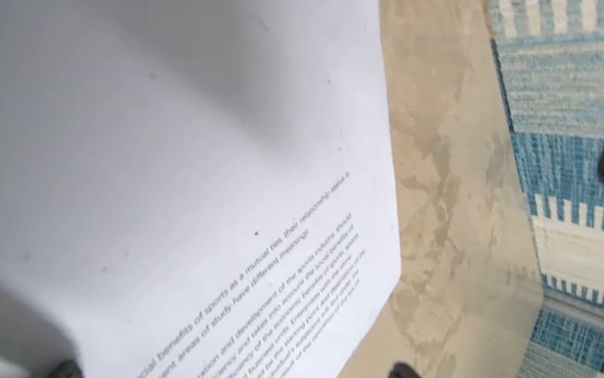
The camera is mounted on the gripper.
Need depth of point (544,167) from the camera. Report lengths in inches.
about 18.3 in
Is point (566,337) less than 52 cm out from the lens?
nope
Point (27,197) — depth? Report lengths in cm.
about 6.9 cm
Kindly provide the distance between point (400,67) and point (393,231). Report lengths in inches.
about 3.1 in
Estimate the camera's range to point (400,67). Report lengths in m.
about 0.179 m
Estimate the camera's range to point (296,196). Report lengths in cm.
about 13.8 cm
